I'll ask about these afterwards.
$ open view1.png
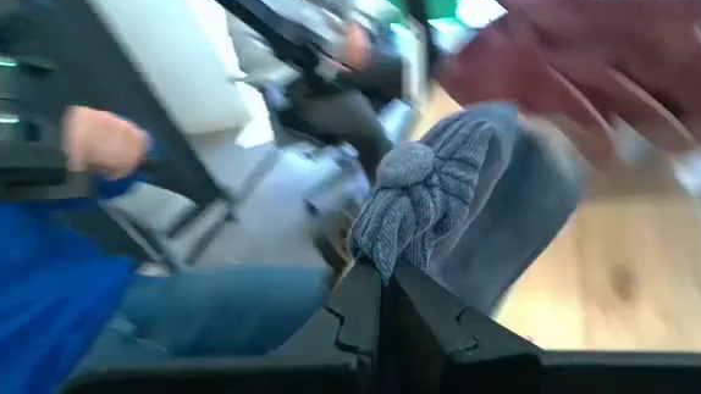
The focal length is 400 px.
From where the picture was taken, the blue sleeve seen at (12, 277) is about 63.2 centimeters away.
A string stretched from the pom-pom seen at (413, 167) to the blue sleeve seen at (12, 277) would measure 78.4 centimeters.
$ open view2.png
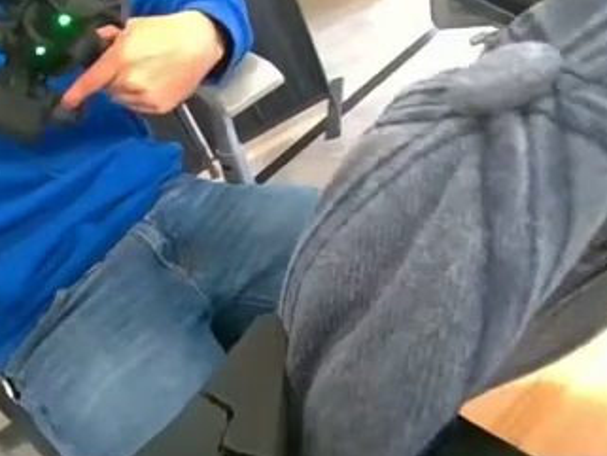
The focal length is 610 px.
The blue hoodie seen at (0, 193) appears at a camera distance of 69.3 centimeters.
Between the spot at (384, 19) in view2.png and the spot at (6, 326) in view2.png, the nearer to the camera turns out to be the spot at (6, 326) in view2.png.
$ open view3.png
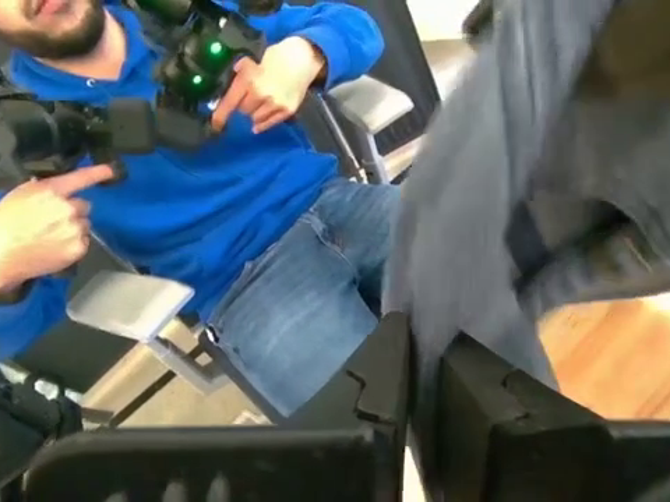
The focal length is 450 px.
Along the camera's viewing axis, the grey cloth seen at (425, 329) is 8.7 centimeters out.
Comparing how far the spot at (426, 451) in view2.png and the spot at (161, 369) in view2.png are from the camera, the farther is the spot at (161, 369) in view2.png.
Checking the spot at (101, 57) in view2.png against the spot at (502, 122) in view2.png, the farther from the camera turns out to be the spot at (101, 57) in view2.png.
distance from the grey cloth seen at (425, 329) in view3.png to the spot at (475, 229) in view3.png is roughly 2.2 centimeters
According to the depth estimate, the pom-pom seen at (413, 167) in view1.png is 11.3 centimeters from the camera.
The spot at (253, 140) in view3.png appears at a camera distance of 75.6 centimeters.
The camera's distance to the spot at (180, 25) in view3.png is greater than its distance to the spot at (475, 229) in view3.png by 42.8 centimeters.
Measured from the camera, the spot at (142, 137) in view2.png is 83.5 centimeters away.
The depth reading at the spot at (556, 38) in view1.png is 31.1 centimeters.
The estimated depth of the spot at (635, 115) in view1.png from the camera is 32.7 centimeters.
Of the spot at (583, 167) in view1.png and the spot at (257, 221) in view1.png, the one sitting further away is the spot at (257, 221) in view1.png.
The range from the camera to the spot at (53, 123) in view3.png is 47.5 centimeters.
